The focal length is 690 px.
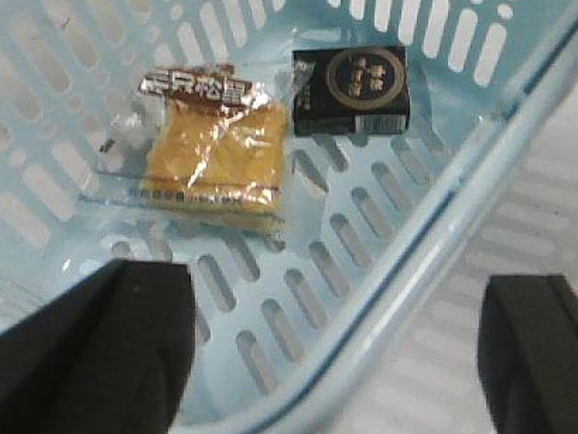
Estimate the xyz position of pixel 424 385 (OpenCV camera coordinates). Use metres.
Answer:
(0.073, 0.090, 0.377)

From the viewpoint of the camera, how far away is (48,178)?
1.288 feet

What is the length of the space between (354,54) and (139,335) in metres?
0.36

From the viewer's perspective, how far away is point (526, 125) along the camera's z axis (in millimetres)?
230

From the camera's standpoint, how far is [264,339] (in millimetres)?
389

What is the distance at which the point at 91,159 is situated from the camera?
15.99 inches

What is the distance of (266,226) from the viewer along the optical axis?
15.68 inches

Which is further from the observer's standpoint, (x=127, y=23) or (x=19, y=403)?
(x=127, y=23)

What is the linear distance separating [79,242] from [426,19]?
0.807 ft

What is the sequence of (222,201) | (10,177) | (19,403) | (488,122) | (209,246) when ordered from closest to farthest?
1. (19,403)
2. (488,122)
3. (10,177)
4. (222,201)
5. (209,246)

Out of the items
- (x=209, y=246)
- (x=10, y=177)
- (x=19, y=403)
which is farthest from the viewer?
(x=209, y=246)

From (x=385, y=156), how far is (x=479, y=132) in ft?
0.66

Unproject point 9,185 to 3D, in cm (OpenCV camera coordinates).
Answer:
(-13.8, -1.6, 36.0)

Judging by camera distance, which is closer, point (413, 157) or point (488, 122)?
point (488, 122)

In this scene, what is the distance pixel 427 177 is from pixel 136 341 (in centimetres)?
34.6

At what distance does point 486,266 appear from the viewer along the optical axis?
402 mm

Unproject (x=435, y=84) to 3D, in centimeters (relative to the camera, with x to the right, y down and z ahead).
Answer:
(9.7, -8.7, 44.5)

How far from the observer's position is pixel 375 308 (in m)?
0.21

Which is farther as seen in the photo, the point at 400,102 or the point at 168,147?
the point at 400,102

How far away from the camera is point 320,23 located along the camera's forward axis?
476 millimetres

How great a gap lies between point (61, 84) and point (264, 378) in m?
0.19

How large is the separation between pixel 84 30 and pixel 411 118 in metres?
0.21

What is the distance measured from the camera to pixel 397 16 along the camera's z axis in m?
0.42
